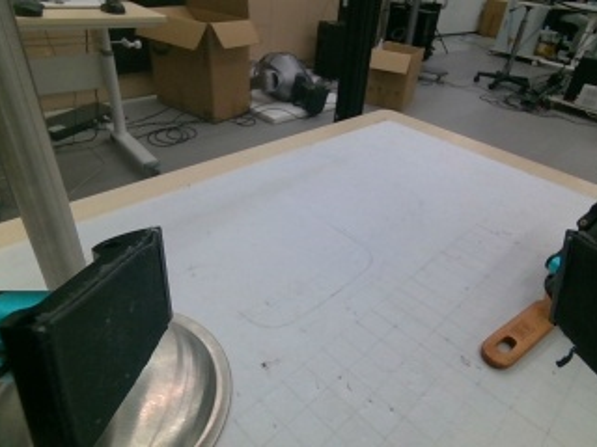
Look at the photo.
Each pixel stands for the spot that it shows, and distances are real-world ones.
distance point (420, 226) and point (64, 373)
Roughly 420mm in a straight line.
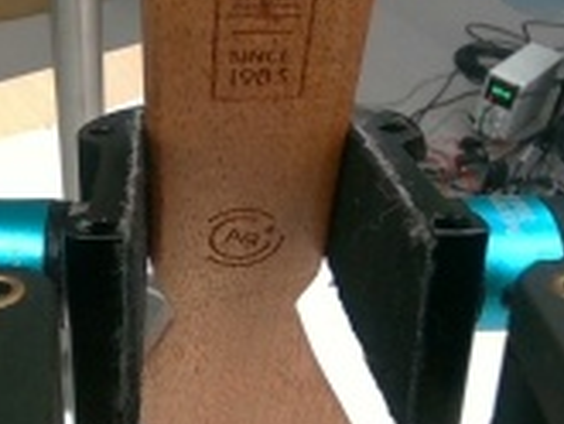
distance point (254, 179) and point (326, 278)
Roughly 378mm in a straight line.
